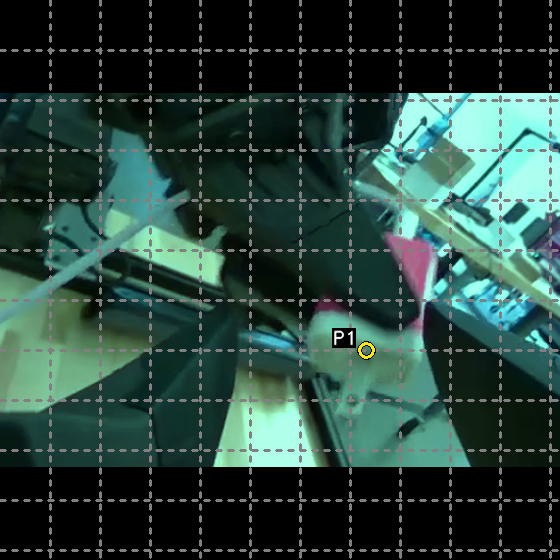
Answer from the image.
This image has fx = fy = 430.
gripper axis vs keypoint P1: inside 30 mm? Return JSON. {"answer": true}
